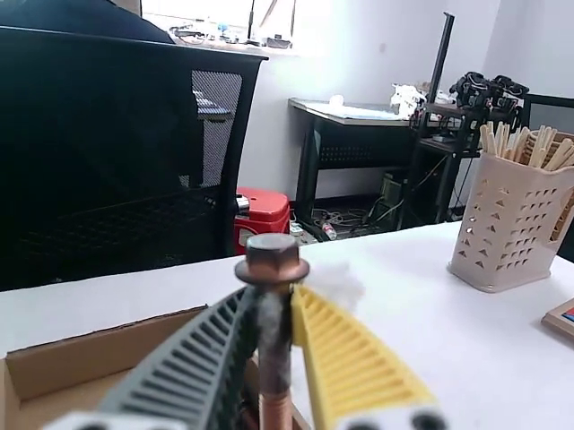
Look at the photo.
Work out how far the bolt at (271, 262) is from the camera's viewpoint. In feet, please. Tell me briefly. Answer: It's about 0.4 feet away.
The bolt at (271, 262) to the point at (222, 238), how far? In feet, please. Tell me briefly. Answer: approx 2.6 feet
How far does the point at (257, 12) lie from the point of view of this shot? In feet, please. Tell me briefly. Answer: I'd estimate 6.3 feet.
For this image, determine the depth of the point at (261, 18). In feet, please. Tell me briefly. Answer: 6.3 feet, roughly.
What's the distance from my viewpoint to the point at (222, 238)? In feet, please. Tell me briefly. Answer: Approximately 2.9 feet.
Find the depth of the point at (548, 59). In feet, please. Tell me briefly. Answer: About 6.9 feet.
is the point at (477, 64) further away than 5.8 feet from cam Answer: yes
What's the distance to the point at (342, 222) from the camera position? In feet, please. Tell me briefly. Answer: Roughly 7.4 feet.
